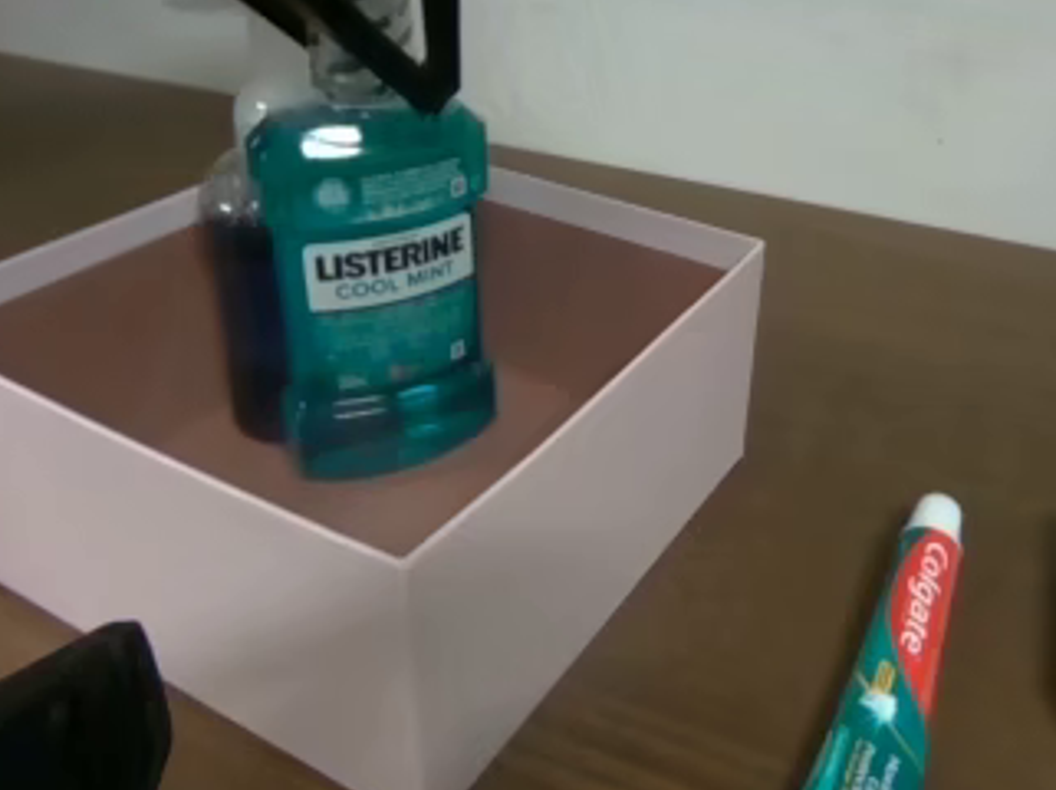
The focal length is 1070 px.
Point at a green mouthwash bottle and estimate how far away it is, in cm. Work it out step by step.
Location: (370, 172)
Endpoints: (275, 259), (475, 251)
Apparent size = √((475 - 275)² + (259 - 251)²) = 200 px
Physical size ≈ 6.5 cm
Depth = focal length × physical size / apparent size = 1070 × 6.5 / 200 = 34.8 cm
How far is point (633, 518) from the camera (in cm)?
33.1
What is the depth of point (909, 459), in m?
0.422
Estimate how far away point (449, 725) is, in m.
0.253
